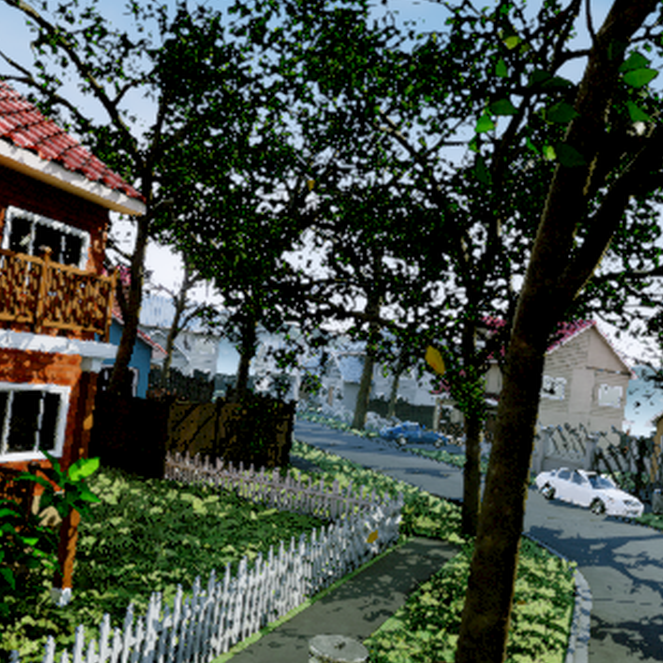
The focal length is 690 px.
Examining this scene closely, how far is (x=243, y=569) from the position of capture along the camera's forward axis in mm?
9211

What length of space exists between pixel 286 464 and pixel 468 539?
32.8 feet

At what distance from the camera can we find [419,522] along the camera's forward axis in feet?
62.4

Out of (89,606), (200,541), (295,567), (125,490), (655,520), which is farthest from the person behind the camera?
(655,520)

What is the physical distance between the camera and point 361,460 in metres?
33.5

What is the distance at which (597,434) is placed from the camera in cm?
4219

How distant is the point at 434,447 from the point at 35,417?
111 ft

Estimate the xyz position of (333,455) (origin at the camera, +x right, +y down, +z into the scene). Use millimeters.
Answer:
(85, 6136, 32906)

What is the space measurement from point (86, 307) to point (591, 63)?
7.01 metres

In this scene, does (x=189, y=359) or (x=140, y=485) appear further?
(x=189, y=359)

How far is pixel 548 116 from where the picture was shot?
267cm

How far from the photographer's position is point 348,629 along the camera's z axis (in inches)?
407

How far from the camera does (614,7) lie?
791cm

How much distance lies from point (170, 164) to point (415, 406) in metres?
48.9

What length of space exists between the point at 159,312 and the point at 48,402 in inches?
2303

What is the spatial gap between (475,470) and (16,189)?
1334cm

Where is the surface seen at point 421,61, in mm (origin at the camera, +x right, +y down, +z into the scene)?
(1289, -3843, 10142)

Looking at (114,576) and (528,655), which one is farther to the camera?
(114,576)

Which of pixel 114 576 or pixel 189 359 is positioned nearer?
pixel 114 576

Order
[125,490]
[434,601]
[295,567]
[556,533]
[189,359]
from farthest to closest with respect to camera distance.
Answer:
[189,359] → [556,533] → [125,490] → [434,601] → [295,567]

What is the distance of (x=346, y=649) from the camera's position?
7.28 metres

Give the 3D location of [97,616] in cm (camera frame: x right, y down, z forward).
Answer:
(-322, 395, 919)

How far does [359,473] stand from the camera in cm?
2772
